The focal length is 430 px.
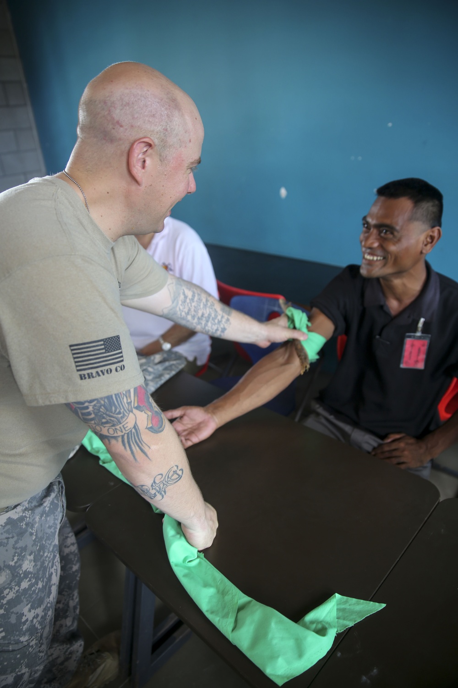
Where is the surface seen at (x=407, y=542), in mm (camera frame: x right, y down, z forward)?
(417, 463, 1014)

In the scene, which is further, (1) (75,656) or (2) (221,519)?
(1) (75,656)

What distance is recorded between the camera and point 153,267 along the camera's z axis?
1.34 meters

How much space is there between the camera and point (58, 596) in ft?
4.28

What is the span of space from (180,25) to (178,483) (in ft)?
11.3

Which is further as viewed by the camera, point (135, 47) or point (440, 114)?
point (135, 47)

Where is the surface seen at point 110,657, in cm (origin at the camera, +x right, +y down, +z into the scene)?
(-41, 107, 148)

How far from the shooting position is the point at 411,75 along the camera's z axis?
91.6 inches

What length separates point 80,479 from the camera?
1246mm

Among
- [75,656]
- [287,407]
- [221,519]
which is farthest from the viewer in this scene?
[287,407]

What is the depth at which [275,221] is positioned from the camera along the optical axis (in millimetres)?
3168

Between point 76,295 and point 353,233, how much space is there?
247 cm

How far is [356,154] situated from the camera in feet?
8.70

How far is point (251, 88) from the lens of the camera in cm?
295

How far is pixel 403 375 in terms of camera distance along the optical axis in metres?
1.71

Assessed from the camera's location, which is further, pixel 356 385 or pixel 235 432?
pixel 356 385

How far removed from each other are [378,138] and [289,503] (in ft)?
7.45

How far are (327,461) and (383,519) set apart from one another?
23 centimetres

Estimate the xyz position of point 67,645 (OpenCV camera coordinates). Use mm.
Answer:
(-486, 904, 1304)

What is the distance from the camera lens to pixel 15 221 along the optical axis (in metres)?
0.73

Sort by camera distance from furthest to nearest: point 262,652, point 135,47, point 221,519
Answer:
point 135,47, point 221,519, point 262,652

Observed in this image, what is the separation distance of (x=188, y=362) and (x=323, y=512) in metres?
1.36

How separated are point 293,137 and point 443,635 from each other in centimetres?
280
